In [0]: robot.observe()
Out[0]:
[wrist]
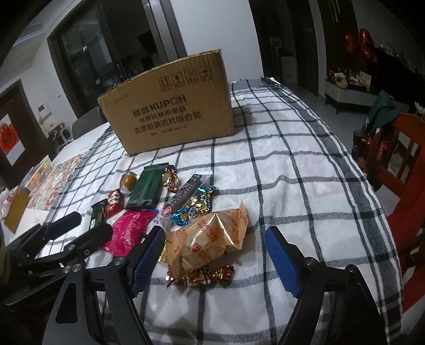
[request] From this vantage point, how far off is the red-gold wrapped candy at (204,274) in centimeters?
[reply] 12.2
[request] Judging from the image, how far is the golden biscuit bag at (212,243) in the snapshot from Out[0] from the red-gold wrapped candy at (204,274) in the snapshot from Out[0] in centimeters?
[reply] 3.0
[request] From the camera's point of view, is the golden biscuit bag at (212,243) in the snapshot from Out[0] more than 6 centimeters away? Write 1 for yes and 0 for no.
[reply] 1
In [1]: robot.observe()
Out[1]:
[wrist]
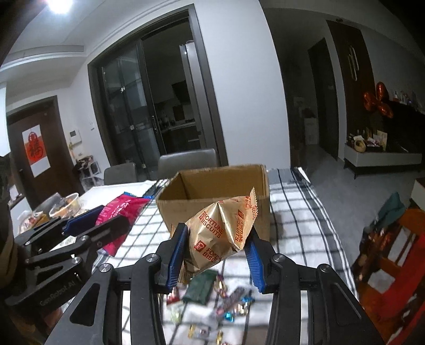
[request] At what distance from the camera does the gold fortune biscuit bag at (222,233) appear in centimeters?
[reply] 10.7
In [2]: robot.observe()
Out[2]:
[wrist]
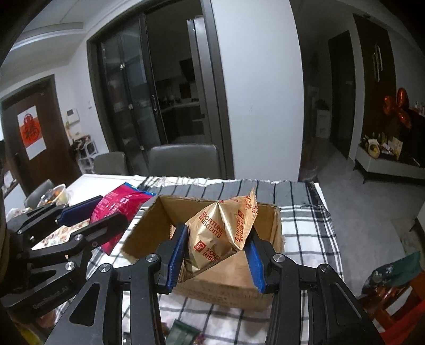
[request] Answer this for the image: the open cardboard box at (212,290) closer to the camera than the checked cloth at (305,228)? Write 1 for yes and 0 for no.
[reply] 1
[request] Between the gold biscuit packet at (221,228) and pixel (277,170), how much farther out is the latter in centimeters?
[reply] 126.6
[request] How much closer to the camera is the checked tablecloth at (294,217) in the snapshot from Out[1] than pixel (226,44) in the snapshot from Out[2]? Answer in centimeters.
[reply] 46.6
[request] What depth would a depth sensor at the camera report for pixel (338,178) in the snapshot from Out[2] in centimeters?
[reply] 163.3
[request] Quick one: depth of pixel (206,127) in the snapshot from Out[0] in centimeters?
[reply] 26.9
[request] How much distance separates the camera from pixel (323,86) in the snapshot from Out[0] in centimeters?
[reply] 171.6
